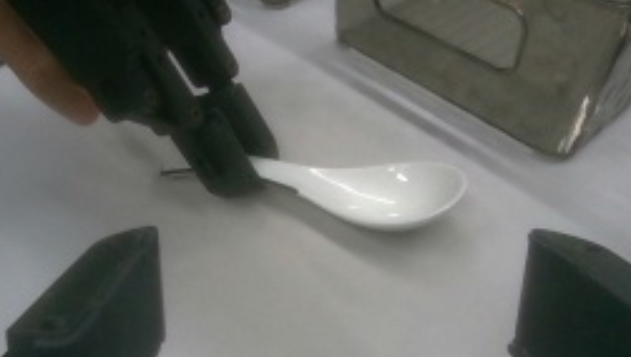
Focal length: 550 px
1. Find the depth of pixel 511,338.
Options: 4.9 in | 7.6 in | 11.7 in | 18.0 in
7.6 in
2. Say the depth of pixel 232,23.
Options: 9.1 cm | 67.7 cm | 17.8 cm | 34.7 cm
34.7 cm
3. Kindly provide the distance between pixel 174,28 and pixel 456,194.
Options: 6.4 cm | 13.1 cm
13.1 cm
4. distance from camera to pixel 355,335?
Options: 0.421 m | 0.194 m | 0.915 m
0.194 m
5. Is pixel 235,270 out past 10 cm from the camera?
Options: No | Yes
Yes
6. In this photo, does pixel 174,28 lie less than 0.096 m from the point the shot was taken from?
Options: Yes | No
No
